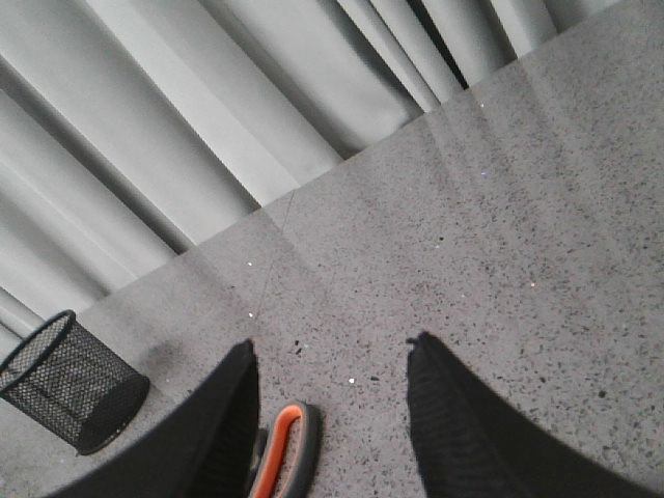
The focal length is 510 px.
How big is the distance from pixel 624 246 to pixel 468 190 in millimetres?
147

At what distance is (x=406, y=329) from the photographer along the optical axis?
0.323 metres

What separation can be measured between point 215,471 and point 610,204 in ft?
0.956

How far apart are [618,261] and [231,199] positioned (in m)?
0.513

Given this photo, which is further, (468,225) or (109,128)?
(109,128)

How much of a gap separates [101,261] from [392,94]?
0.482m

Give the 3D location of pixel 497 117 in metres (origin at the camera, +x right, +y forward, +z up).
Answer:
(0.147, 0.466, 0.110)

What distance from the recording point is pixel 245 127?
60.2cm

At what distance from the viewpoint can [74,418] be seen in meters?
0.427

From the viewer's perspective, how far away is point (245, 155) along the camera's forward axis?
2.071 ft

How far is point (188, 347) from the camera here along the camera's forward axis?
487 mm

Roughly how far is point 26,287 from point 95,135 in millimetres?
302

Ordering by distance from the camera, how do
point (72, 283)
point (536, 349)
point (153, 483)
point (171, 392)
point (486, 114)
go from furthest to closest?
point (72, 283), point (486, 114), point (171, 392), point (536, 349), point (153, 483)

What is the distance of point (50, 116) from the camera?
2.145 ft

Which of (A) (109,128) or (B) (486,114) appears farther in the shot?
(A) (109,128)

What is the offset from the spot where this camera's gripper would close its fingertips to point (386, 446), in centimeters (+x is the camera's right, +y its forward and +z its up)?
(2.5, 14.7, -7.6)

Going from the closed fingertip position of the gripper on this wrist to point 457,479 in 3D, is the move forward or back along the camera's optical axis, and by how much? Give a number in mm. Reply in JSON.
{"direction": "back", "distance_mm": 39}

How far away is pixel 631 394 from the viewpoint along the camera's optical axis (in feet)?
0.692

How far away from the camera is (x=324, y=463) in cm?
28.1

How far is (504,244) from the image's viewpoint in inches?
12.91

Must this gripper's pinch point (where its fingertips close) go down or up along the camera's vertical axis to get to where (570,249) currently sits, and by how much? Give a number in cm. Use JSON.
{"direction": "up", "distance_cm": 2.5}

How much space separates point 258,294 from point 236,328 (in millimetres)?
40

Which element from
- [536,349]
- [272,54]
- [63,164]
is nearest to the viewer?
[536,349]

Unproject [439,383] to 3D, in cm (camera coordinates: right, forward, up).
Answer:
(1.8, 8.9, -2.5)

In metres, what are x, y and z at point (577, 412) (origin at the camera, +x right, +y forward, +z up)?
(0.103, 0.219, -0.074)

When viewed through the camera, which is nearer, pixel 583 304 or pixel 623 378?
pixel 623 378

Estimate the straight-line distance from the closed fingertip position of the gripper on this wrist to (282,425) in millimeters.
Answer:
217
